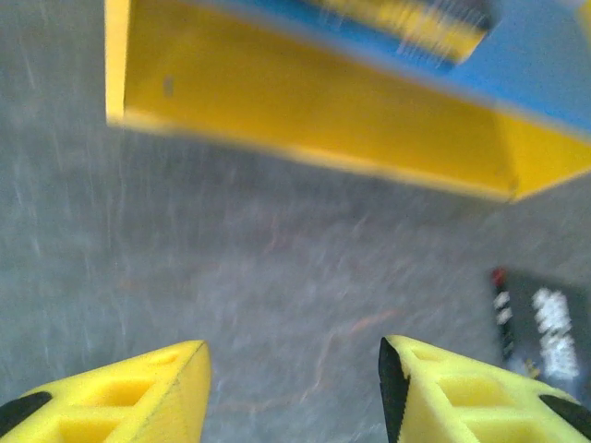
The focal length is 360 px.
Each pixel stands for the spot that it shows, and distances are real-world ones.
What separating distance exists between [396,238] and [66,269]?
0.293 metres

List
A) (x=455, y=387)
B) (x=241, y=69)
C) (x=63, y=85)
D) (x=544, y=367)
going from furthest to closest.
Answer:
(x=544, y=367) → (x=241, y=69) → (x=63, y=85) → (x=455, y=387)

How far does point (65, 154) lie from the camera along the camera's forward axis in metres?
0.263

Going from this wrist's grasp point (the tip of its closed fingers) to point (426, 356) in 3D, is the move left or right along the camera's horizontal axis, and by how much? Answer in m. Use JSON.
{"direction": "right", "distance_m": 0.028}

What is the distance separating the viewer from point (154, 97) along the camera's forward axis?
11.76 inches

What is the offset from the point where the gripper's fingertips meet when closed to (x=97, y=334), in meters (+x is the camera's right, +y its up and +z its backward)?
(-0.127, -0.038, -0.140)

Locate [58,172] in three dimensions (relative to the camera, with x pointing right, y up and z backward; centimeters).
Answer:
(-16.6, 3.6, -25.7)

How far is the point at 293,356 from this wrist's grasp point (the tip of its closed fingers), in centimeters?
20.5

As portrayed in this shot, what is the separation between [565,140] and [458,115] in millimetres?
128

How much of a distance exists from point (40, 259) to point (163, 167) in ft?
0.357

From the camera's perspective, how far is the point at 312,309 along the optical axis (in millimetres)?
307

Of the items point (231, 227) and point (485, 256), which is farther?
point (485, 256)

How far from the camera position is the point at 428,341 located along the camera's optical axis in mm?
348

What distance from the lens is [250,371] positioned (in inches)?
10.54

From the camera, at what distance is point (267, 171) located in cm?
33.5

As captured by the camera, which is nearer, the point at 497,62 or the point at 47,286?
the point at 47,286

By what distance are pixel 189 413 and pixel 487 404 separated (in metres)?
0.061

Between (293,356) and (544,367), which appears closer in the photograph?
(293,356)

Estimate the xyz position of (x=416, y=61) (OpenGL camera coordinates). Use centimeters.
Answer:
(8.5, 10.8, -24.2)

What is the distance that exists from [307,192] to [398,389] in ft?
0.909

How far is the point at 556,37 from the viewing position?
0.363 m

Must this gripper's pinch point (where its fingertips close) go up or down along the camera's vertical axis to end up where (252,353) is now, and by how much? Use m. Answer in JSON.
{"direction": "down", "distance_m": 0.064}

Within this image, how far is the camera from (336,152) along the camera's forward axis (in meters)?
0.369

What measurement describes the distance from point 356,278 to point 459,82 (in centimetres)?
18.2

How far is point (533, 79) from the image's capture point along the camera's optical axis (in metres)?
0.305

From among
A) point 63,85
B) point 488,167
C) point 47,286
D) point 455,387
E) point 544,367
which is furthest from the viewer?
point 488,167

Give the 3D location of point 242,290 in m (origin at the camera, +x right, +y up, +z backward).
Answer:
(-0.038, -0.053, -0.286)
